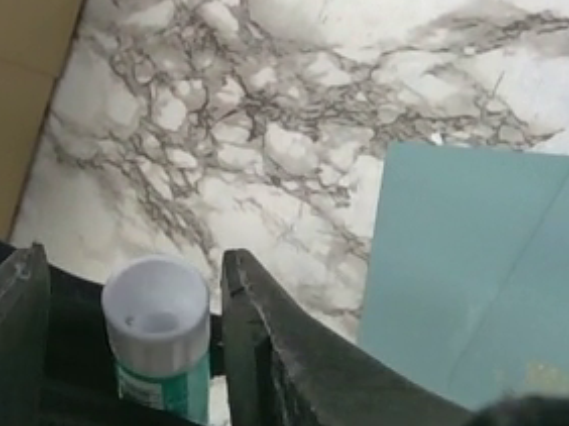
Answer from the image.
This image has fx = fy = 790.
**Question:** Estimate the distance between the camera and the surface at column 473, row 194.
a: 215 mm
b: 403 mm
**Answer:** b

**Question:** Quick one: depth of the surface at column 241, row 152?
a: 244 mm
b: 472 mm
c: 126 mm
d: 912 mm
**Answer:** b

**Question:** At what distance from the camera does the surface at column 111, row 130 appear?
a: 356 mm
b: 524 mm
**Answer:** b

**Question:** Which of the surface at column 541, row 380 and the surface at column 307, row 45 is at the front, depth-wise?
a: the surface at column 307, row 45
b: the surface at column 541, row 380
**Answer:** b

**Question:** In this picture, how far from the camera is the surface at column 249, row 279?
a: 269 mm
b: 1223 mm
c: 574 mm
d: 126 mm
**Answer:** d

